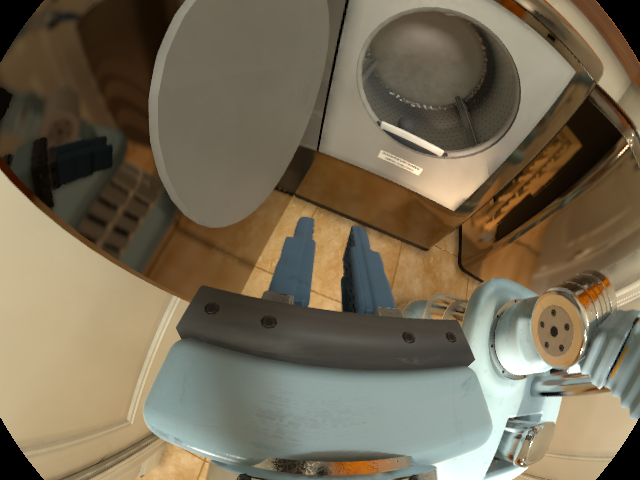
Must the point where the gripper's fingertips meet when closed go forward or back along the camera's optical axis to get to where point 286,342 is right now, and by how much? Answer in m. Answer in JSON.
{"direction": "back", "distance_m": 0.099}

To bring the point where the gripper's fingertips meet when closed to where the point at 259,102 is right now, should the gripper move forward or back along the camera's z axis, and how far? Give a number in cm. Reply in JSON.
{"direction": "forward", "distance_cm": 6.8}

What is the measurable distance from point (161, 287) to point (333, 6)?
1.660ft

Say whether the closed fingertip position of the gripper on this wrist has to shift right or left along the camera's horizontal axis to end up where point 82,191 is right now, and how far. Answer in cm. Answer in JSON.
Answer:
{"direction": "left", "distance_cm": 14.7}

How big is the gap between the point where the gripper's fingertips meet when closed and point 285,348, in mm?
106

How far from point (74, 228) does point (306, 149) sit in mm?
536

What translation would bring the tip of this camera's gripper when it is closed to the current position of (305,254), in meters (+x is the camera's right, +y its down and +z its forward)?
(-0.014, 0.008, -0.045)

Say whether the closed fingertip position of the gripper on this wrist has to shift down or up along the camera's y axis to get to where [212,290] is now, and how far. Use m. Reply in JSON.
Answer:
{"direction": "down", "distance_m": 0.017}

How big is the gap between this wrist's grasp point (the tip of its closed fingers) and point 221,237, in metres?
0.20

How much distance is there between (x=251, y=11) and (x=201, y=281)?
1.071 ft

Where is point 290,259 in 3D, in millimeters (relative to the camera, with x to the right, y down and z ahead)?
(-14, 9, 102)

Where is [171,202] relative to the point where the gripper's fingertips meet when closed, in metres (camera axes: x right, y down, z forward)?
(-0.141, -0.033, 0.012)

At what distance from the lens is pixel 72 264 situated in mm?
165

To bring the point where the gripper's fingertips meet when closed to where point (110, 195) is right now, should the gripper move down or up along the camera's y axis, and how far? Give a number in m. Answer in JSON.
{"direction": "up", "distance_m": 0.029}

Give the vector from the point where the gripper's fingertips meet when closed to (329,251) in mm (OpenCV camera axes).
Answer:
(32, 47, 735)

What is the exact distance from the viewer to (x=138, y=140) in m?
0.10

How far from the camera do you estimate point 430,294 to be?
86.5 centimetres

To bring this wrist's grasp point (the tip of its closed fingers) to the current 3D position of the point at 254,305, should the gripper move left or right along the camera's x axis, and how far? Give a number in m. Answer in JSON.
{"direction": "left", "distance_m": 0.026}

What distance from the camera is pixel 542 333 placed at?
166 mm

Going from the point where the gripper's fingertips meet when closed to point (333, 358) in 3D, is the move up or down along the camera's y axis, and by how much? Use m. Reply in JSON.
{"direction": "down", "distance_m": 0.032}
